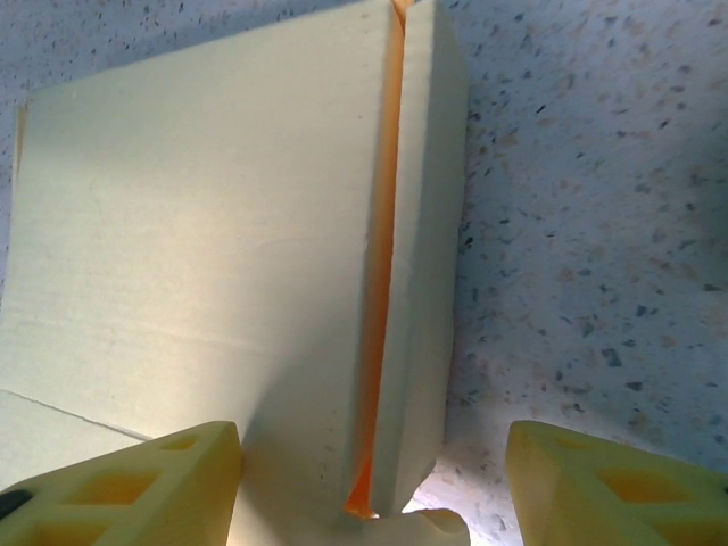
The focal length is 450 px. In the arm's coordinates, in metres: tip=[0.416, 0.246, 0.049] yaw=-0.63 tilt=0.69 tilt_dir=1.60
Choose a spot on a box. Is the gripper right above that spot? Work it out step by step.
Box: pixel (206, 228)
Going straight down, the gripper lands at: (372, 443)
Gap right in the image ~ -0.041 m
Gap up in the image ~ 0.048 m
Image right, in the arm's axes = (cos(yaw), sin(yaw)) = (cos(-0.63), sin(-0.63)) = (0.808, -0.589)
Image up, in the arm's axes = (-sin(yaw), cos(yaw)) = (0.589, 0.808)
Move = gap right * image right + gap up * image up = -0.041 * (0.808, -0.589) + 0.048 * (0.589, 0.808) = (-0.005, 0.063) m
New position = tip + move = (0.416, 0.246) + (-0.005, 0.063) = (0.411, 0.309) m
Length of the move = sqrt((-0.005)**2 + 0.063**2) = 0.063 m
Lined up (within 0.02 m)? 0.063 >= 0.02, so no
